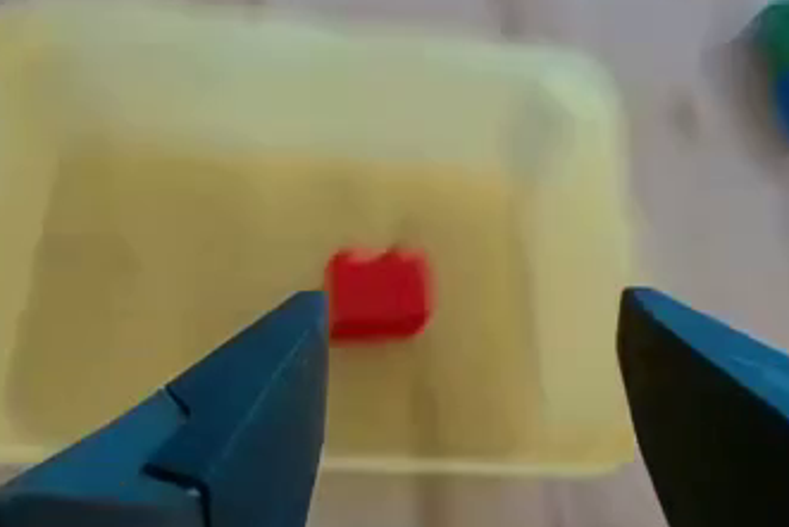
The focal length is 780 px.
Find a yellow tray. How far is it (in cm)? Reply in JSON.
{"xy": [189, 146], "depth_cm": 27.8}
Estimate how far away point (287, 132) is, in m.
0.28
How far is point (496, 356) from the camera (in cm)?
27.0
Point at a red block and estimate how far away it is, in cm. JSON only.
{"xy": [380, 284], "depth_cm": 24.0}
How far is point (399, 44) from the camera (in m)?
0.24
